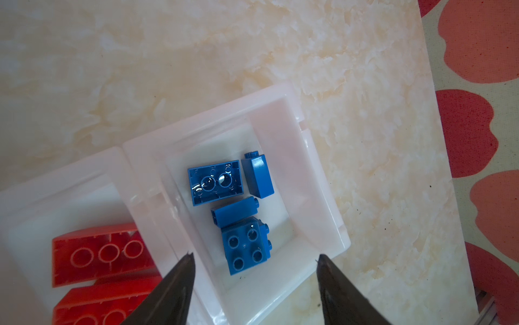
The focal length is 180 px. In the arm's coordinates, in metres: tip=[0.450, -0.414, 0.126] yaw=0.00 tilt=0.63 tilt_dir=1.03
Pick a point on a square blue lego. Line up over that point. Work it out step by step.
Square blue lego: at (245, 248)
Where the gripper would land: (228, 230)
Error right in the picture ≈ 0.013 m
Error up in the picture ≈ -0.014 m
Picture right, in the arm's axes = (cos(yaw), sin(yaw)) = (cos(0.00), sin(0.00)) = (1.000, 0.000)
Picture up, in the arm's axes = (-sin(yaw), cos(yaw)) = (0.000, 1.000)
Move = error right · picture right + error up · picture up = 0.013 · (1.000, 0.000) + (-0.014) · (0.000, 1.000) = (0.013, -0.014) m
Target = tip + move = (0.450, -0.414) + (0.013, -0.014) = (0.463, -0.428) m
Length of the move = √(0.013² + (-0.014)²) = 0.019 m
Lined up to begin with (within 0.02 m)? 0.019 < 0.02, so yes
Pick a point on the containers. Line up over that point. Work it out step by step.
Containers: at (280, 135)
Where the gripper would land: (228, 230)
Error right in the picture ≈ 0.044 m
Error up in the picture ≈ 0.075 m
Picture right, in the arm's axes = (cos(yaw), sin(yaw)) = (cos(0.00), sin(0.00)) = (1.000, 0.000)
Picture up, in the arm's axes = (-sin(yaw), cos(yaw)) = (0.000, 1.000)
Move = error right · picture right + error up · picture up = 0.044 · (1.000, 0.000) + 0.075 · (0.000, 1.000) = (0.044, 0.075) m
Target = tip + move = (0.450, -0.414) + (0.044, 0.075) = (0.494, -0.339) m
Length of the move = √(0.044² + 0.075²) = 0.087 m
Lined up to begin with (within 0.02 m)? 0.087 ≥ 0.02, so no
